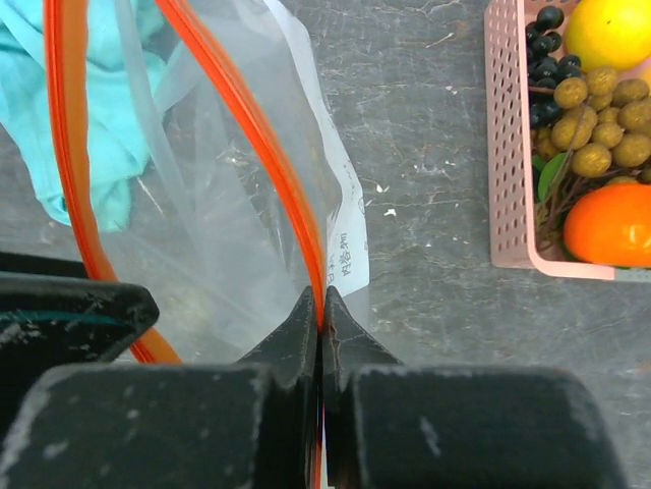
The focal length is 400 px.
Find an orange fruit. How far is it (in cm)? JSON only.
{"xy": [606, 231], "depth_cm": 27.2}
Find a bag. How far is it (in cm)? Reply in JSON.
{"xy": [247, 213], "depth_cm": 36.7}
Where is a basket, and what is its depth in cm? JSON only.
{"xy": [514, 250], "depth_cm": 32.0}
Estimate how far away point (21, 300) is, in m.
0.09
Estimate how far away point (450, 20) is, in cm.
40.9
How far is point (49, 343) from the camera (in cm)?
9.6
